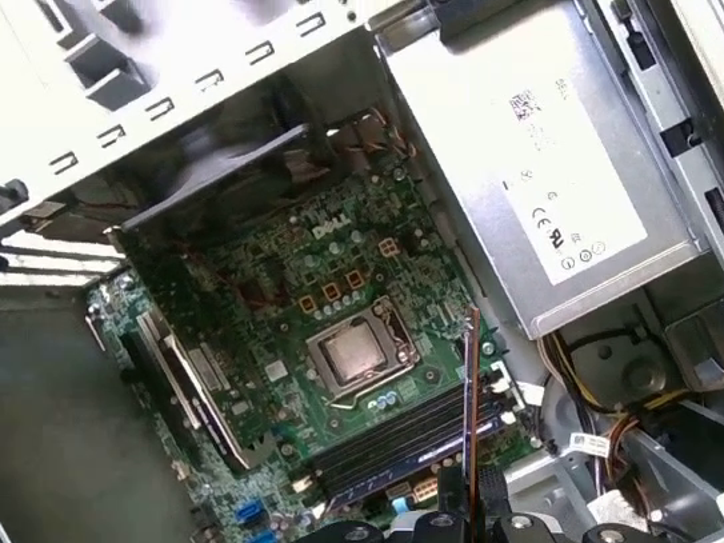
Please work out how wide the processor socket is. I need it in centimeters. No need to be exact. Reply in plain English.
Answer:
Something like 7 cm.
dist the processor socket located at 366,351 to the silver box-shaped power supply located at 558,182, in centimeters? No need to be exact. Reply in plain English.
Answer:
About 19 cm, straight-line.
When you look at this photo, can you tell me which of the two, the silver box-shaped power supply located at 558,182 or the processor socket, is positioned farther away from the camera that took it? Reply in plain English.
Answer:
The processor socket sits farther back.
